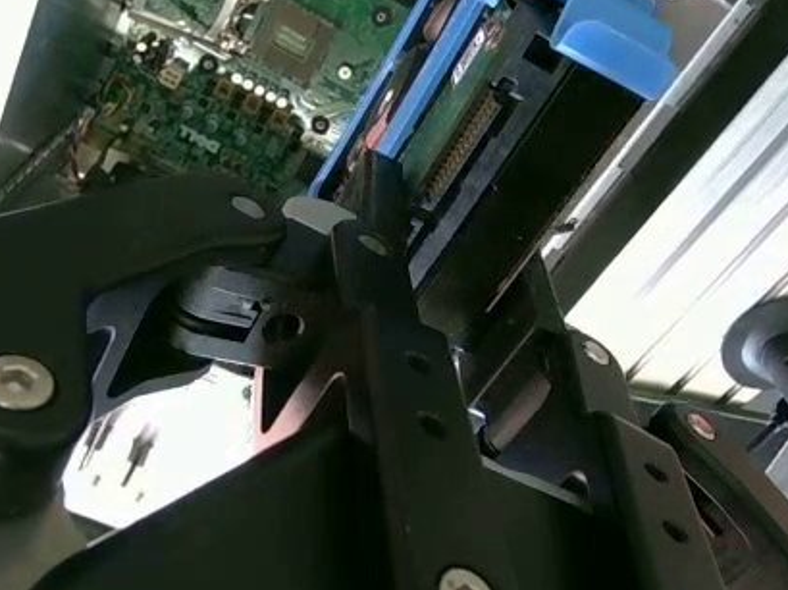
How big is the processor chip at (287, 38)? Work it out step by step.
Actual span ≈ 4.1 cm
Opposite edges: (260, 22), (323, 60)
Span in pixels = sqrt((323 - 260)^2 + (60 - 22)^2) = 74 px
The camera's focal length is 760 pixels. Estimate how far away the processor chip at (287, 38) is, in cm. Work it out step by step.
Depth = focal length * actual span / span in pixels = 760 * 4.1 / 74 = 42.1 cm
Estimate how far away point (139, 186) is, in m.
0.102
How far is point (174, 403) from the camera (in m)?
0.606
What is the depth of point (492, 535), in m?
0.072
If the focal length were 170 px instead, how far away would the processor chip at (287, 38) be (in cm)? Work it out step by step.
Depth = focal length * actual span / span in pixels = 170 * 4.1 / 74 = 9.4 cm
